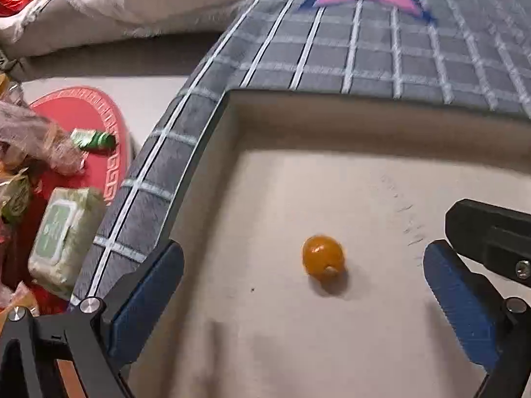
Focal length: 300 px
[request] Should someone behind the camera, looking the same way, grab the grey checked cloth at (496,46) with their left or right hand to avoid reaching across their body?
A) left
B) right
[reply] B
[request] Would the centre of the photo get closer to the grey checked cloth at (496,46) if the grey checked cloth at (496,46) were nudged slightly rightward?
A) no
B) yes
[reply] A
